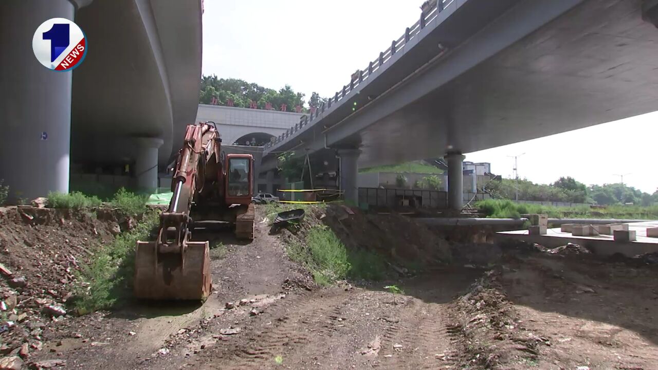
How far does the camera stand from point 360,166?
5781cm

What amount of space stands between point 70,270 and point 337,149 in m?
28.7

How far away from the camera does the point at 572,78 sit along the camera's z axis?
17594mm

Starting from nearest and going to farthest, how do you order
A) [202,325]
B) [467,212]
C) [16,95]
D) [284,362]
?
1. [284,362]
2. [202,325]
3. [16,95]
4. [467,212]

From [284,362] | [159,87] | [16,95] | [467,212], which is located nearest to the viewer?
[284,362]

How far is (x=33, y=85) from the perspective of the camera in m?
12.0

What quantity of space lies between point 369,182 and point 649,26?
43.1m

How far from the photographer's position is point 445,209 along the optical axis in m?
38.1

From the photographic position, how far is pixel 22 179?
11.9m

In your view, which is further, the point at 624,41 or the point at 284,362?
the point at 624,41

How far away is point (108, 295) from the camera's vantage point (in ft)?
29.2

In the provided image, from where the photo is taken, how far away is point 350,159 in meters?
36.3

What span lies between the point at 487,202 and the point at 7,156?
123 ft

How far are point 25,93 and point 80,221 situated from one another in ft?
12.9

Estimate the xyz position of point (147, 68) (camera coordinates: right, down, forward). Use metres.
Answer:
(-8.11, -5.19, 18.94)

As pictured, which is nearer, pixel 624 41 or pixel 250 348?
pixel 250 348

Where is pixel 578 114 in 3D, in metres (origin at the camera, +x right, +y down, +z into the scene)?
(13.91, -3.91, 23.66)

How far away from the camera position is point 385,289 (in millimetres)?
14555

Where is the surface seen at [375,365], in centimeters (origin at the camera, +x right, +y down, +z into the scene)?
(70, 273, 643)

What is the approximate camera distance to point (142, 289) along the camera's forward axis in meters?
8.72

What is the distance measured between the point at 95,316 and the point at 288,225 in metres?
9.34

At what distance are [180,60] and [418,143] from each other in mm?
21678

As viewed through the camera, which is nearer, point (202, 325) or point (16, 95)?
point (202, 325)
